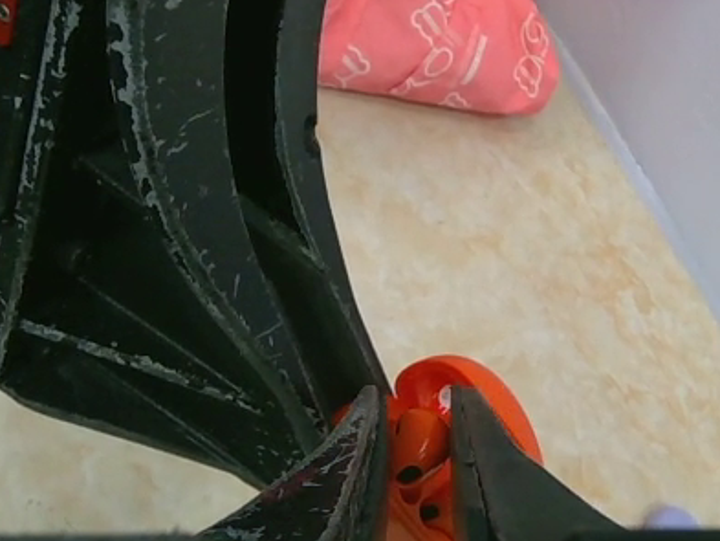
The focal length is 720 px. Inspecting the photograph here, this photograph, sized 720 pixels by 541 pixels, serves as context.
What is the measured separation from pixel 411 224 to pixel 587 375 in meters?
0.18

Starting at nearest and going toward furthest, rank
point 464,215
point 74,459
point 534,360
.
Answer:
point 74,459, point 534,360, point 464,215

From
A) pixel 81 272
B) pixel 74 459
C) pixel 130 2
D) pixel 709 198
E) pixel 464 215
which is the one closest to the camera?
pixel 130 2

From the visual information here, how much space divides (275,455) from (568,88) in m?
0.66

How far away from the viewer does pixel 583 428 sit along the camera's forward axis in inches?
20.54

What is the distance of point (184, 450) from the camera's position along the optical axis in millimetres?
158

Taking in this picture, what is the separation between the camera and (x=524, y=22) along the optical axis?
590mm

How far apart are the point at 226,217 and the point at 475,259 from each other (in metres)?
0.45

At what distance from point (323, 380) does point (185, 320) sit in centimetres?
3.8

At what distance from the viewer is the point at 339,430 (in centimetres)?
11.7

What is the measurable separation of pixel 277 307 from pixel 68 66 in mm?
57

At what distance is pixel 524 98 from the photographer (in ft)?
2.00

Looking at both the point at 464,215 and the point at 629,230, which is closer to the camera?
the point at 464,215

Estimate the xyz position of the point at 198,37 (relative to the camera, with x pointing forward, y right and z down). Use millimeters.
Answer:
(104, -22, -32)

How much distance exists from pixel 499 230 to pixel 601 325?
0.12 m

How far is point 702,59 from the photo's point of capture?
627mm

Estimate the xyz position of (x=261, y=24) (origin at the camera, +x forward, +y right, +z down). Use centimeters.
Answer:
(12.6, -1.6, -4.1)

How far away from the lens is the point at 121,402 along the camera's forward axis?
155 mm

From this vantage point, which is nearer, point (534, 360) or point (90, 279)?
point (90, 279)

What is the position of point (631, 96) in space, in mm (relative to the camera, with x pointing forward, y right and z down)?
(698, 270, -174)

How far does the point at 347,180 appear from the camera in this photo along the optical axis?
0.54m

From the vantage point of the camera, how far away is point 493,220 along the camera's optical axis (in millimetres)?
588

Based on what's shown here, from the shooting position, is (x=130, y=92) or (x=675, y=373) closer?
(x=130, y=92)
